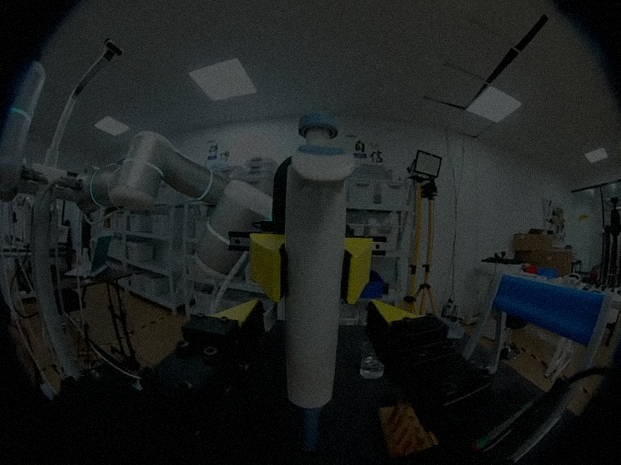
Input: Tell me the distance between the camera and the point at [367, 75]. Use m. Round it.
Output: 1.6
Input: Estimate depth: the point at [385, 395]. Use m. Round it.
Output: 0.3
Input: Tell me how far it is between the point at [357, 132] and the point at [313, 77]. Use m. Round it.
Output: 0.9
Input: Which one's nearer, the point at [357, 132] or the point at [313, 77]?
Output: point at [313, 77]
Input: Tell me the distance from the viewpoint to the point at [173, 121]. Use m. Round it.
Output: 2.3
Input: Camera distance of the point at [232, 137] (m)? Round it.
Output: 2.6
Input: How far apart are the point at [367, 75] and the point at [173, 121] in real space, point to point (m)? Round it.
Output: 2.8
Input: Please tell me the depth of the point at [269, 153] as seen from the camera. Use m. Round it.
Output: 2.5
